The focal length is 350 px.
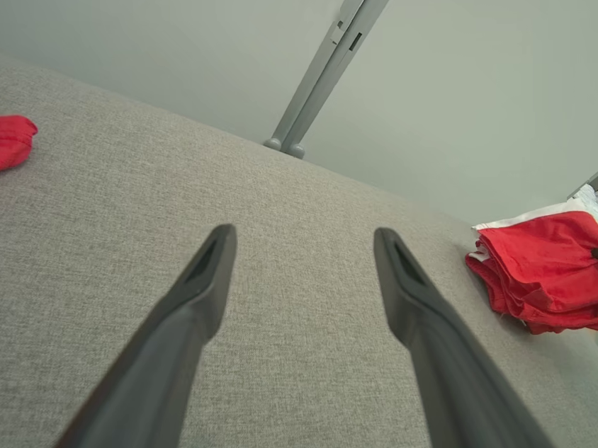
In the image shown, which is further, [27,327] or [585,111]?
[585,111]

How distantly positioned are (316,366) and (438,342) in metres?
0.155

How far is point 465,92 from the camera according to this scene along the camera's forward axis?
0.712 metres

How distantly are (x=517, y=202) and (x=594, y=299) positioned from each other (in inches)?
29.55

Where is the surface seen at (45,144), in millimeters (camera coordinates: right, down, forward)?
(-171, -54, 226)

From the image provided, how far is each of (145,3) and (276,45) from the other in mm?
206

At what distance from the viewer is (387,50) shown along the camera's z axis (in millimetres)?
619

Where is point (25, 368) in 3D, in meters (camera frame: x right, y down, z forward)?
(-0.116, 0.061, 0.140)

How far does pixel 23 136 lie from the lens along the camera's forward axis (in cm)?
19.7

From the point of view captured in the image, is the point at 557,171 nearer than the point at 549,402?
No

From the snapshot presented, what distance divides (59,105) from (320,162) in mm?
556

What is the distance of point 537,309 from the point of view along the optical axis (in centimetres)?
35.9

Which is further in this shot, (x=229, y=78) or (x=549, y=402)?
(x=229, y=78)

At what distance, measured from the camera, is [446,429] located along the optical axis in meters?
0.065

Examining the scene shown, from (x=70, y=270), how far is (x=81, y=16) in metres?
0.446

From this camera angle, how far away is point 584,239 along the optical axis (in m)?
0.384

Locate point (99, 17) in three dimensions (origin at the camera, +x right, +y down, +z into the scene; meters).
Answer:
(-0.275, -0.286, 0.458)

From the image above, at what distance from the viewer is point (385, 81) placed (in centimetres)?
66.1

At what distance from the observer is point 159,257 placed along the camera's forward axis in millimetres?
211

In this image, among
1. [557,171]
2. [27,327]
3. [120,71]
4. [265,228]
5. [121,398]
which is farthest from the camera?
[557,171]

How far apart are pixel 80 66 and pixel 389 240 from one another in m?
0.575

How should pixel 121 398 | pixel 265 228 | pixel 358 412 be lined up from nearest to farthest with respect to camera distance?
pixel 121 398, pixel 358 412, pixel 265 228

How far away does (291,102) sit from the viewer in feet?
2.157
